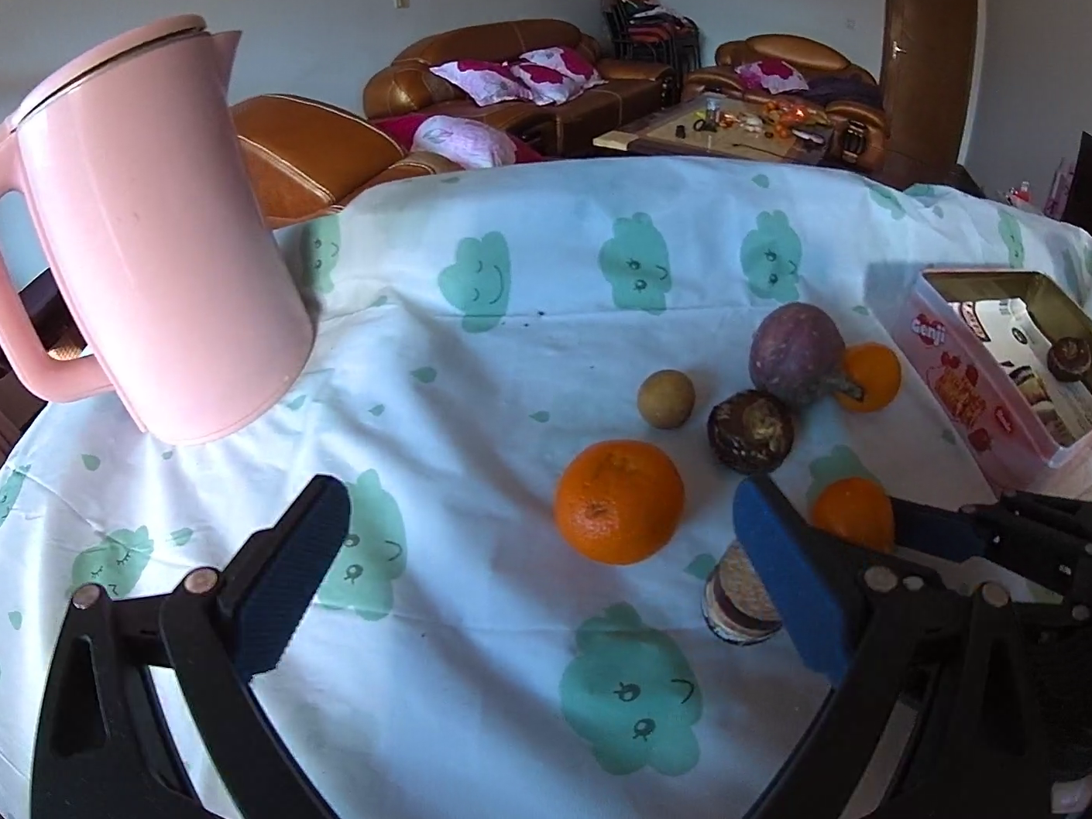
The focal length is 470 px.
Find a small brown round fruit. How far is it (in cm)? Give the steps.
Location: (667, 395)
Opposite edges: (666, 369), (666, 429)
Size in the image = 429 − 369 = 60 px
True size ≈ 2.6 cm
Distance = focal length × true size ÷ size in the image = 470 × 2.6 ÷ 60 = 20.4 cm
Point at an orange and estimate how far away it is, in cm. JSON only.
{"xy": [619, 492], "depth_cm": 15.0}
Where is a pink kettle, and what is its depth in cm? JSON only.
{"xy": [172, 307], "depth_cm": 18.1}
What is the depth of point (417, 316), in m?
0.272
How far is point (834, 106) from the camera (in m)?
2.448
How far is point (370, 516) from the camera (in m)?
0.177
